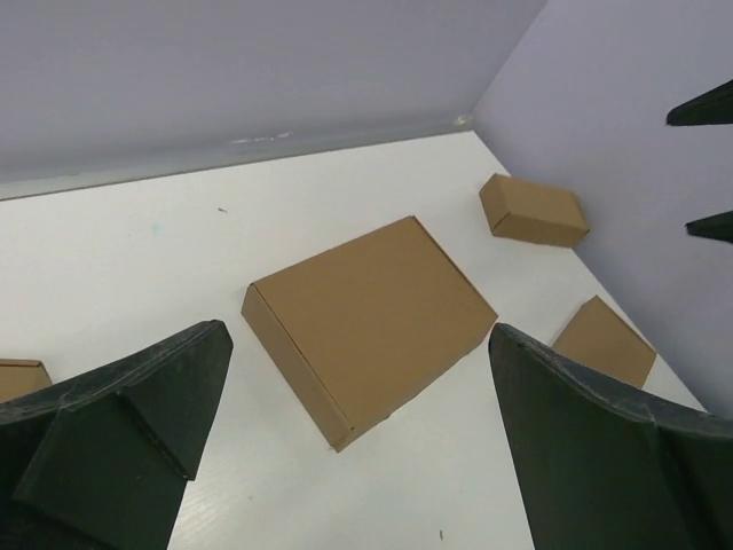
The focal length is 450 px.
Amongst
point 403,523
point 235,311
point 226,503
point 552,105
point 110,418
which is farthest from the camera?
point 552,105

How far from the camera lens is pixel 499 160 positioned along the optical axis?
95.1 cm

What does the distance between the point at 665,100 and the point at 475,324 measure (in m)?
0.492

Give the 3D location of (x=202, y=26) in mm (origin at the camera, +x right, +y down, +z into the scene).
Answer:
(-185, -276, 485)

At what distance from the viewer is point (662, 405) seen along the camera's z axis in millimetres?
81

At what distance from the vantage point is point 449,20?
2.267ft

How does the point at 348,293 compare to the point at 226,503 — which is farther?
the point at 348,293

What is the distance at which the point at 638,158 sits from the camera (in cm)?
74.4

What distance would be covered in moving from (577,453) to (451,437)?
1.559ft

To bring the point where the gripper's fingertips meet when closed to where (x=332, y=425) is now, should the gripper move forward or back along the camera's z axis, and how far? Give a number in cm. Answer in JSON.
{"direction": "forward", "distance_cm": 29.8}

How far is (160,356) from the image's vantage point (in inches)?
4.17

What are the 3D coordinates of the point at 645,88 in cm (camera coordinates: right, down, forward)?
(44.0, -30.6, 71.1)

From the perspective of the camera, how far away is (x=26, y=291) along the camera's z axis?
0.438 m

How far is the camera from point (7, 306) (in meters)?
0.425

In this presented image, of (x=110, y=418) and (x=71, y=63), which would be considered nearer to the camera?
(x=110, y=418)

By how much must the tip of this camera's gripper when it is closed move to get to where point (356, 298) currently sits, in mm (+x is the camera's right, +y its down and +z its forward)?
(-12, 5, 358)

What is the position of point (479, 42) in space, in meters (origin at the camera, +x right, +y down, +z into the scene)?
(0.190, -0.417, 0.784)

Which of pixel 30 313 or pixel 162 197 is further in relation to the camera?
pixel 162 197

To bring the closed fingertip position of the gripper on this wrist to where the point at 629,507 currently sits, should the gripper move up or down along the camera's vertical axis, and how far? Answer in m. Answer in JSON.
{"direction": "down", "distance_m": 0.019}

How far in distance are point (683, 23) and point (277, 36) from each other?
58.8 centimetres

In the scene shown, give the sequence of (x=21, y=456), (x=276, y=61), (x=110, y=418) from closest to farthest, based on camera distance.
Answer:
(x=21, y=456) < (x=110, y=418) < (x=276, y=61)

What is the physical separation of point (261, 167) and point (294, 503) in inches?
17.48

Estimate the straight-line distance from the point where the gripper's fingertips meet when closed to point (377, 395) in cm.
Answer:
32.1

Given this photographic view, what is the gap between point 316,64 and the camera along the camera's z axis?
0.621 meters

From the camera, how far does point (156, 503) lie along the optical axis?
103 millimetres

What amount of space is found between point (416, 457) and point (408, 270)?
21.8 cm

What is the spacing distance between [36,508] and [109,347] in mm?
427
